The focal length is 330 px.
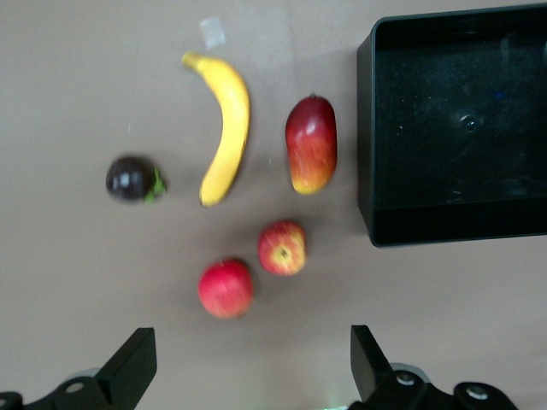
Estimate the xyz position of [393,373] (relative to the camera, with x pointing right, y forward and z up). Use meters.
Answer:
(0.039, 0.110, -0.055)

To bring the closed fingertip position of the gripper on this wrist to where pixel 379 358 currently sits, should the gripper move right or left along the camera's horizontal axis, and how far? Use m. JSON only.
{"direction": "right", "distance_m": 0.048}

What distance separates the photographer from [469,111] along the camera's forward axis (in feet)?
1.42

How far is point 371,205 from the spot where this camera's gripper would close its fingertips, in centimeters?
24.5

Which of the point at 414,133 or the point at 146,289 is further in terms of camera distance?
the point at 146,289

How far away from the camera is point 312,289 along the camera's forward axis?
0.52m

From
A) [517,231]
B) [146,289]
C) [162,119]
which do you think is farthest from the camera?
[146,289]

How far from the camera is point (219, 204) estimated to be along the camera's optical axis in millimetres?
473

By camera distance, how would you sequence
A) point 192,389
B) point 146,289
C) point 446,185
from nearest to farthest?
point 446,185
point 146,289
point 192,389

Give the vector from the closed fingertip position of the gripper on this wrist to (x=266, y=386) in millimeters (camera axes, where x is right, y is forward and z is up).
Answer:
(-7, 425, -256)

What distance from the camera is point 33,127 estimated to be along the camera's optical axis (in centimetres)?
43.6

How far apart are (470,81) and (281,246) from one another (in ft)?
1.05

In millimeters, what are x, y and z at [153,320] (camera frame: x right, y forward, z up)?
(-201, 540, -184)

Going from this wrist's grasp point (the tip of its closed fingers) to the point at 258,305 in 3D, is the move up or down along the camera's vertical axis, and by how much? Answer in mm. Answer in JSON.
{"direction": "down", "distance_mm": 93}

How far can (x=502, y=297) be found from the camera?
0.53 meters

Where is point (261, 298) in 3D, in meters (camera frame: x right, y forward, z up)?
(-0.024, 0.526, -0.143)

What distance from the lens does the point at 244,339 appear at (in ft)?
1.81

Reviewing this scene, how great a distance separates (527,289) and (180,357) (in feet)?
1.90

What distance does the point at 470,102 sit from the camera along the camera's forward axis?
1.402 feet

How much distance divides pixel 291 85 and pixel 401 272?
32.2 cm

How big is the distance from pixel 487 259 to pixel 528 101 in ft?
0.76

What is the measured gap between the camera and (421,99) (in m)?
0.43

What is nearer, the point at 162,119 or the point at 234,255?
the point at 162,119

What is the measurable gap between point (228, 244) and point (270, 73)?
246mm

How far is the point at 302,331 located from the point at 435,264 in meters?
0.24

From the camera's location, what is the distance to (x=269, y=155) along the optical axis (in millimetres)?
451
